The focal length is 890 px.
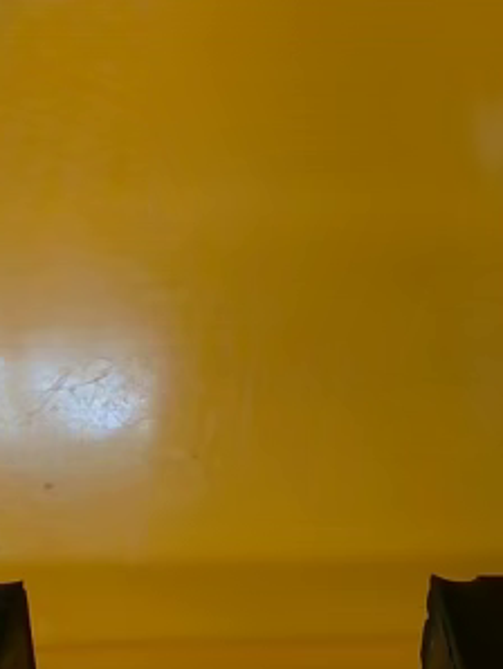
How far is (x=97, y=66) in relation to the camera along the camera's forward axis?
0.736ft

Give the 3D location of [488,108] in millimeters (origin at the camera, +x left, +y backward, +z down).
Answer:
(-65, -238, -62)

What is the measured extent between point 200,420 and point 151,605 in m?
0.083

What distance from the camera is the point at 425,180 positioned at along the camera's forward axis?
249 mm

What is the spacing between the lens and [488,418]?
298 mm

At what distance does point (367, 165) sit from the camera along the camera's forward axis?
245 mm

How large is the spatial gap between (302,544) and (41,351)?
0.117 meters

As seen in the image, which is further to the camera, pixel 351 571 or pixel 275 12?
pixel 351 571

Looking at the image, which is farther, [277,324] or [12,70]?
[277,324]

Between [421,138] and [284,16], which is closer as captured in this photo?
[284,16]

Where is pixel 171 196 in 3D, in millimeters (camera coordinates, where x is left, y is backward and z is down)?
(23, -246, -39)

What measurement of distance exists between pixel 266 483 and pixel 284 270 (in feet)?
0.268

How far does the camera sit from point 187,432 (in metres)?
0.293

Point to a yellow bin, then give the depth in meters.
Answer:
(257, 171), 0.244 meters

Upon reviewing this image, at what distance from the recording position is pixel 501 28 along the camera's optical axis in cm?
22.6

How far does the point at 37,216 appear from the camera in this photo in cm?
24.7

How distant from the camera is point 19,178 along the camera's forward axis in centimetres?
24.1

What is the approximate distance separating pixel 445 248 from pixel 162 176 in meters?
0.086
